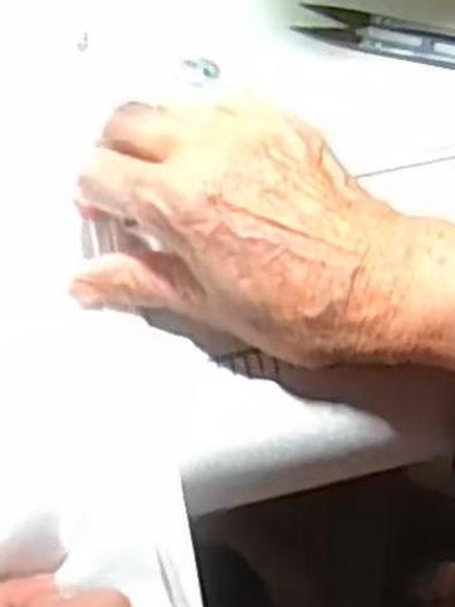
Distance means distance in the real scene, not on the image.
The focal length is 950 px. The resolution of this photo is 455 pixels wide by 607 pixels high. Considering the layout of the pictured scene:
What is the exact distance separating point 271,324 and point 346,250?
0.035 meters

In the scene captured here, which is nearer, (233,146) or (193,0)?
(233,146)

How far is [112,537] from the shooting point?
32.5cm

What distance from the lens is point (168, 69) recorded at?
41.3cm

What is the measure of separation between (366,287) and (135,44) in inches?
6.90

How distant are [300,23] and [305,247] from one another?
0.152m

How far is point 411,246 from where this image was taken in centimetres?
31.1

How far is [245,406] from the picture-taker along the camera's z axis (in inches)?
13.25

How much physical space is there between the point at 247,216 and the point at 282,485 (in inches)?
3.85

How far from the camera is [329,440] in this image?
13.33 inches

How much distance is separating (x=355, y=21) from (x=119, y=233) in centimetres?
15.0

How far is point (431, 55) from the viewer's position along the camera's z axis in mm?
404

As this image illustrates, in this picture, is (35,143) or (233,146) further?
(35,143)

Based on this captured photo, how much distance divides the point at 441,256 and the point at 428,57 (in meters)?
0.135

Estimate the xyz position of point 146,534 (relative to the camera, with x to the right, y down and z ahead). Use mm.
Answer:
(-26, 75, 325)

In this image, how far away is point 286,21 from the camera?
41.7 cm

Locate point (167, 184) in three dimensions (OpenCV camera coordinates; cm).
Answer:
(-2.0, -3.9, 31.6)

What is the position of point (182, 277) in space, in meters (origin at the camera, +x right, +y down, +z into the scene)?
(-0.016, -0.009, 0.335)

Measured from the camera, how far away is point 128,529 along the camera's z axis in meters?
0.325

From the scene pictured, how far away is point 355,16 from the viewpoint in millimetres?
420
